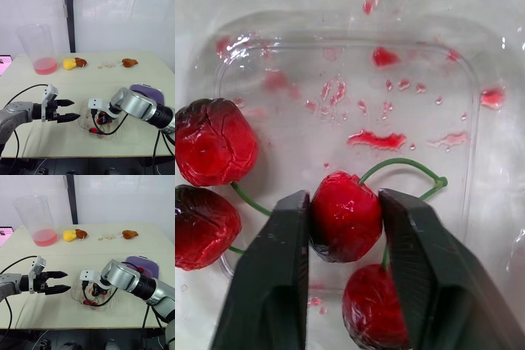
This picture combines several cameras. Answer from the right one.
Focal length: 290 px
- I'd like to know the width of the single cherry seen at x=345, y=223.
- About 2.2 centimetres.
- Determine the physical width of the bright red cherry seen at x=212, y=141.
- About 2.9 centimetres.
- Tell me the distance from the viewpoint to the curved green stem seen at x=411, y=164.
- About 11.6 centimetres.
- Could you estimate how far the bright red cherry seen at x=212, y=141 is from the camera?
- About 9.8 centimetres.
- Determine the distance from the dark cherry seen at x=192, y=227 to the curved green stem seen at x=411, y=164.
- About 8.7 centimetres.
